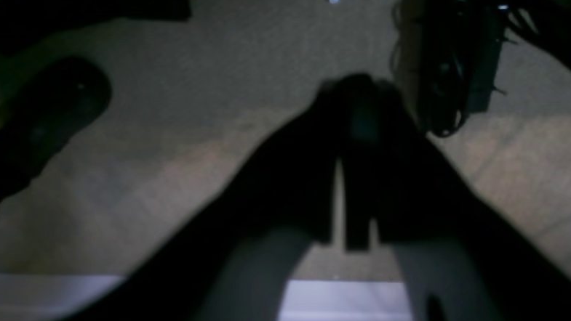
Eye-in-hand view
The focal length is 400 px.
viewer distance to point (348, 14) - 62.7 centimetres
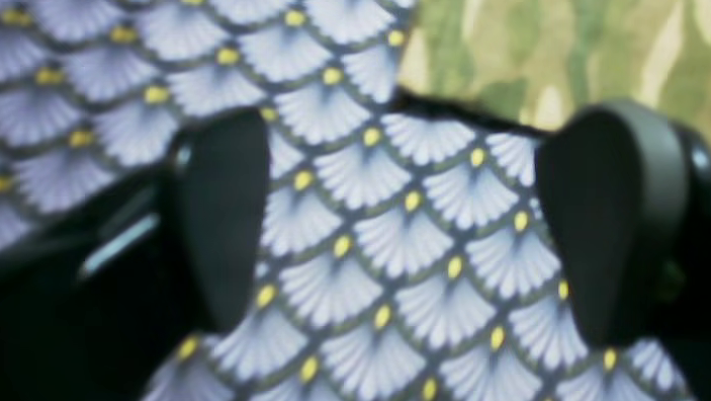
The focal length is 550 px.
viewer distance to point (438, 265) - 18.4 centimetres
